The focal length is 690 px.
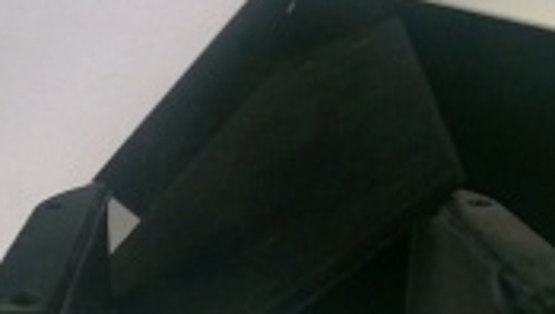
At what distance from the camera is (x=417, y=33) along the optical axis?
21.0 cm

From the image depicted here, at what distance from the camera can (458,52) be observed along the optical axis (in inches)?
7.80

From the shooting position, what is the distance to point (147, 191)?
218 mm

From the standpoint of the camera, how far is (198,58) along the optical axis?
25.0cm

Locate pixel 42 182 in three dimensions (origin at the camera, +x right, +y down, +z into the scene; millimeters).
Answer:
(-89, 10, 254)

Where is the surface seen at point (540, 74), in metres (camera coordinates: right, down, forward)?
(0.065, -0.020, 0.182)

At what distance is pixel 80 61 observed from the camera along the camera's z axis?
0.290 metres

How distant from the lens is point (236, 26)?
252 millimetres

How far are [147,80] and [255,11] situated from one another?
0.048 m

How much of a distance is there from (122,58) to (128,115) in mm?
35

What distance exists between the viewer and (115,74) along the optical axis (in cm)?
27.2

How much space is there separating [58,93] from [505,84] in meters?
0.180

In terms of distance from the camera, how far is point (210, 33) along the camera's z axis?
0.851 ft

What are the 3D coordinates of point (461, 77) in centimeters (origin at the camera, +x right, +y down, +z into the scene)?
(4.9, -2.1, 19.3)

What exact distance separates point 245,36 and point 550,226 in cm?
12.7

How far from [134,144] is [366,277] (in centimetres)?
10.3

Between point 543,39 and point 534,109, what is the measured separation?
23mm

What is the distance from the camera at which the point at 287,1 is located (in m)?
0.247
